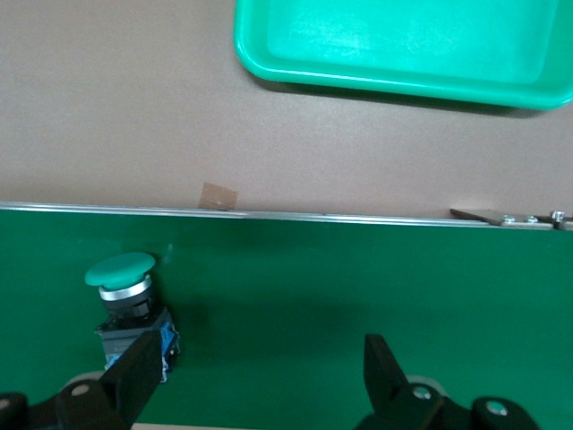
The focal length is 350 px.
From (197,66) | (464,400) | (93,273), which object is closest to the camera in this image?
(93,273)

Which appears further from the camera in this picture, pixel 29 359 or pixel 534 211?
pixel 534 211

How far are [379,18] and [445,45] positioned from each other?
0.178 feet

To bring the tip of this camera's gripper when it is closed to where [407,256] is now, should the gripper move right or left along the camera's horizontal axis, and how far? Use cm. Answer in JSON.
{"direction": "right", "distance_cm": 8.5}

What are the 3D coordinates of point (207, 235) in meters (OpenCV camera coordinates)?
(-0.051, 0.012, 0.217)

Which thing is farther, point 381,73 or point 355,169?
point 355,169

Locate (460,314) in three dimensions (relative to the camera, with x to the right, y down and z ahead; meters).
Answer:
(0.111, 0.063, 0.221)

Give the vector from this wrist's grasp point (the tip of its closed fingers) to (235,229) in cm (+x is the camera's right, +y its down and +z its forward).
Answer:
(-2.2, -5.1, 5.2)

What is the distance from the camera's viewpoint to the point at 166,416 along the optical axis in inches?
9.38

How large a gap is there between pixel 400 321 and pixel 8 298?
259 mm

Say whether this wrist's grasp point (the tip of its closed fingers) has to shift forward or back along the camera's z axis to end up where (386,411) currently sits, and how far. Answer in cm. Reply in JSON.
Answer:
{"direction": "back", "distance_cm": 7.0}

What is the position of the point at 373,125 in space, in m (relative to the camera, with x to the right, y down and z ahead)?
(0.067, -0.071, 0.271)

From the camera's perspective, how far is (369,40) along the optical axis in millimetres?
261

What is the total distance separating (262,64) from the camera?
0.243 metres

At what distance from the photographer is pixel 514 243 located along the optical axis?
21.2cm

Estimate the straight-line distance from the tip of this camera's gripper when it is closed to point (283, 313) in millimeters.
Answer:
61

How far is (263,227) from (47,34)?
0.233 metres

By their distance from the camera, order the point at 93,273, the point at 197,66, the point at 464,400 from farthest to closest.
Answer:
the point at 197,66 → the point at 464,400 → the point at 93,273

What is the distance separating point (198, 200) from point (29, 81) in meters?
0.162

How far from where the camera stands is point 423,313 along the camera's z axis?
0.222 meters

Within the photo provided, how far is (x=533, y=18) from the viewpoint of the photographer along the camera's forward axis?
256mm

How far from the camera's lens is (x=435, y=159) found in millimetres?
274

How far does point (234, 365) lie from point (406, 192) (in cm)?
18.4

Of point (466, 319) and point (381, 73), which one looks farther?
point (381, 73)

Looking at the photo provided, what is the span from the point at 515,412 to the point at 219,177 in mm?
237

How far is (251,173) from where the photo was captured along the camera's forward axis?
28.0cm

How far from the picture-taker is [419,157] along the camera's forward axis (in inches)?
10.79
